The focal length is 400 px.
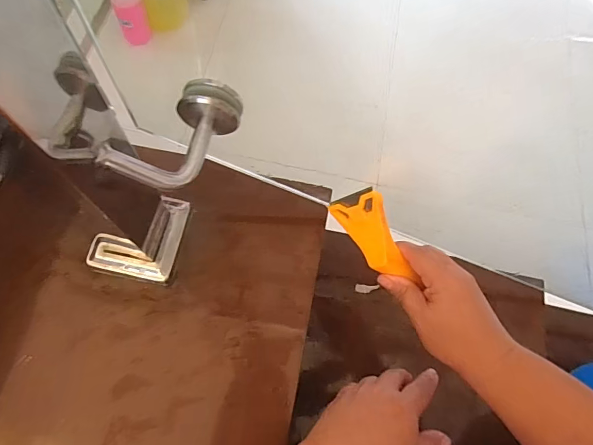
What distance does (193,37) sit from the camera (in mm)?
1382

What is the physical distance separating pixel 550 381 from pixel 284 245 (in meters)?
0.230

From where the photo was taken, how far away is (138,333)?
1.182ft

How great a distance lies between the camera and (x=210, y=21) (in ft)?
4.631

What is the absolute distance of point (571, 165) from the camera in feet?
4.377

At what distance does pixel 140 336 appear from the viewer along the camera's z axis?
1.182 ft

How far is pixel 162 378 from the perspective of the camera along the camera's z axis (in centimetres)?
35.5

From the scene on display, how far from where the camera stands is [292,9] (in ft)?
4.889

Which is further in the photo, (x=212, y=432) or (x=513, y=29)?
(x=513, y=29)

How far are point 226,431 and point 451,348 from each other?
0.199 m

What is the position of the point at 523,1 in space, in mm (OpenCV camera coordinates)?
(898, -883, 1611)

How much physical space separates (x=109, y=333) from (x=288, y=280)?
0.560 feet

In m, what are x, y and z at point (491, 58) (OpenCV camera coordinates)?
(0.772, -0.658, 1.617)

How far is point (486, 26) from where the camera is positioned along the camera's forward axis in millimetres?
1623

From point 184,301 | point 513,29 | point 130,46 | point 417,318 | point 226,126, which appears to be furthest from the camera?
point 513,29

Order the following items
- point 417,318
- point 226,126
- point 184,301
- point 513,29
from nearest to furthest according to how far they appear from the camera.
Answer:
point 226,126
point 417,318
point 184,301
point 513,29

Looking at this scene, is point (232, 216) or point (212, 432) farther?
point (232, 216)

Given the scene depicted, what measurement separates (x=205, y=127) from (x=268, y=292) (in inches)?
7.38

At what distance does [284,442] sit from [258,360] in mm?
69

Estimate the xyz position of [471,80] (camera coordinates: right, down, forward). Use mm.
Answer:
(683, -563, 1601)

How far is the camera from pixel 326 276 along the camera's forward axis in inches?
21.64

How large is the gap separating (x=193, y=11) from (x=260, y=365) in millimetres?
1418

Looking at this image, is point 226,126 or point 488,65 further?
point 488,65
